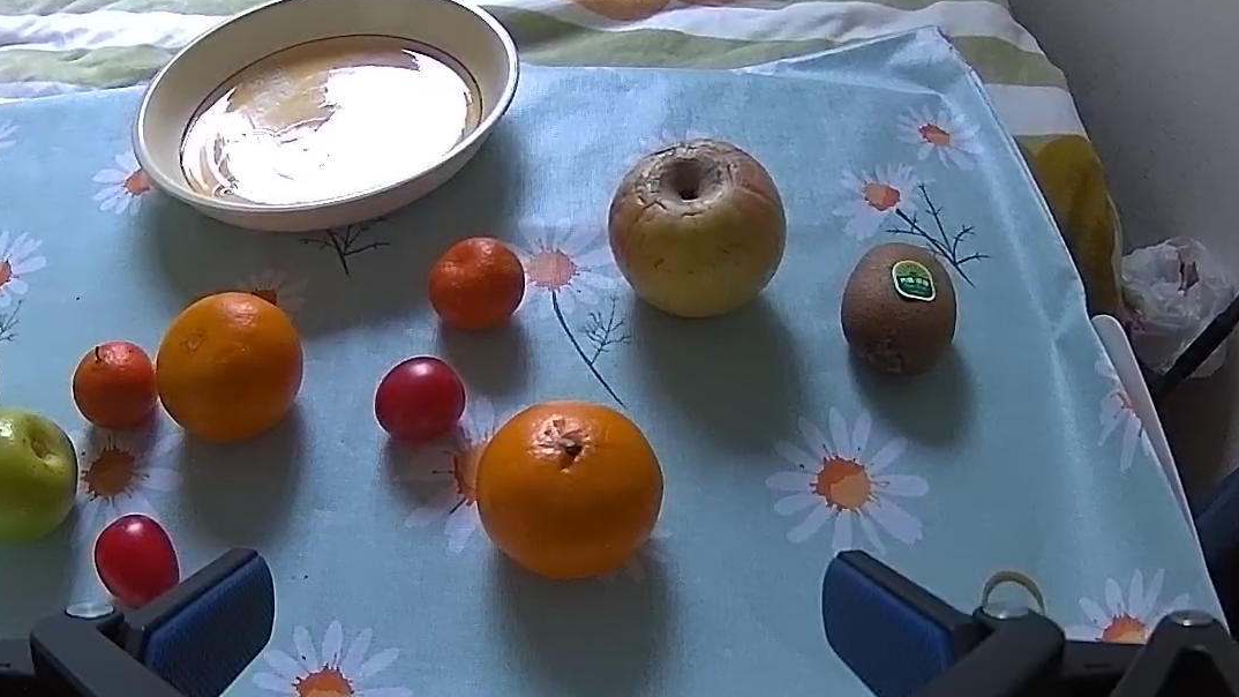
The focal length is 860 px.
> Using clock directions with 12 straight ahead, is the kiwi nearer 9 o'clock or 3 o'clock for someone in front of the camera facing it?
9 o'clock
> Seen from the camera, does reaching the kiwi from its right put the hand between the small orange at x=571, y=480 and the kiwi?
no
